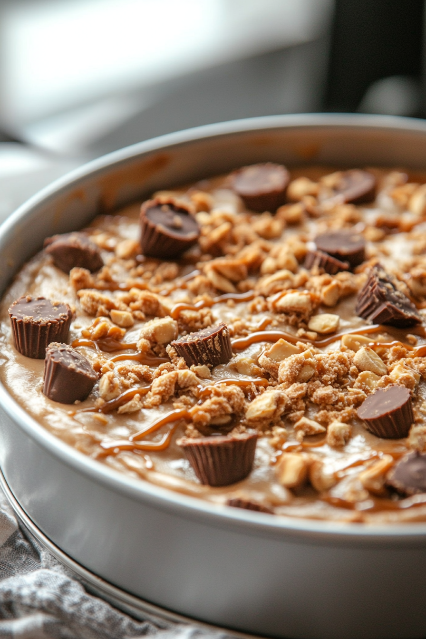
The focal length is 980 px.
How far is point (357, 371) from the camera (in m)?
0.441
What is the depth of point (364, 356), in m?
0.444
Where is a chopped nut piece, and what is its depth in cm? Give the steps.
Pixel: (267, 406)
Edges: (245, 415), (286, 397)
Span in the image = √((286 - 245)² + (415 - 397)²) = 45 px
Physical span ≈ 1.9 cm
Distance from the camera = focal length × physical span / span in the image = 980 × 1.9 / 45 = 41.4 cm
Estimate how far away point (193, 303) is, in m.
0.485
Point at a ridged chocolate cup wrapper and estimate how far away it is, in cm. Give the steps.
Pixel: (221, 457)
Edges: (187, 457), (253, 456)
Span in the image = √((253 - 187)² + (457 - 456)²) = 66 px
Physical span ≈ 2.6 cm
Distance from the camera = focal length × physical span / span in the image = 980 × 2.6 / 66 = 38.6 cm
